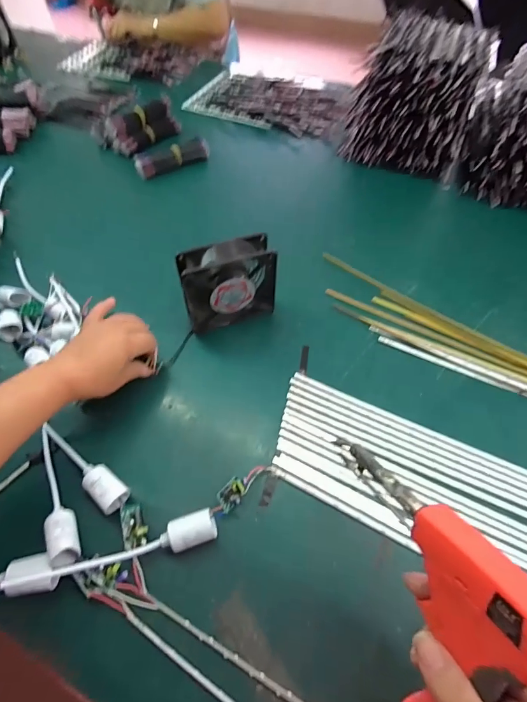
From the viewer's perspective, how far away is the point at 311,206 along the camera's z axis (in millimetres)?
787

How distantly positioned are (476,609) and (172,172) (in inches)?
32.65

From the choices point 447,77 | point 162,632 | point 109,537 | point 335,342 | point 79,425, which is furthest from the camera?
point 447,77

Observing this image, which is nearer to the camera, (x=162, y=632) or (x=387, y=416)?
(x=162, y=632)

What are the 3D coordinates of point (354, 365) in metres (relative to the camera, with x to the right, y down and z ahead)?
(0.120, 0.018, 0.510)

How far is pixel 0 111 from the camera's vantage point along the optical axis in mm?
827

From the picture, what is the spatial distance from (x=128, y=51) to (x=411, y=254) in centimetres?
110.2

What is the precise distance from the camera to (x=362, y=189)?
77.7 cm

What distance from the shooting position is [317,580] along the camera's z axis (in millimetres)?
378

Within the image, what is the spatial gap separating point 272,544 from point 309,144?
0.808m

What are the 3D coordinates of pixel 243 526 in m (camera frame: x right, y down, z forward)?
(-0.021, 0.180, 0.395)

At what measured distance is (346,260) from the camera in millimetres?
766

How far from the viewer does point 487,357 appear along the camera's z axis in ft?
1.655

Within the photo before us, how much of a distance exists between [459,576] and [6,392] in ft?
1.252

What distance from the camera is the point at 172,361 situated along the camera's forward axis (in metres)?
0.510

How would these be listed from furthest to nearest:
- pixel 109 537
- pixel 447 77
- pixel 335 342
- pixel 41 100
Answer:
pixel 41 100 > pixel 447 77 > pixel 335 342 > pixel 109 537

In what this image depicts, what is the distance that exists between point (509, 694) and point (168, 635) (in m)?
0.261

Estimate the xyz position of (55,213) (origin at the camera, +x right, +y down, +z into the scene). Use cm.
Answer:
(-37.9, -25.1, 67.0)

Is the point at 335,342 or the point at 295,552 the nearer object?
the point at 295,552

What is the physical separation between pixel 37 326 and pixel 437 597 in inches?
21.87

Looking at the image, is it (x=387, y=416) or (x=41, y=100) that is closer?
(x=387, y=416)

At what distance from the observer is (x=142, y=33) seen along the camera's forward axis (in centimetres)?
111.9

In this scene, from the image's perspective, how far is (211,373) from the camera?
1.652 ft
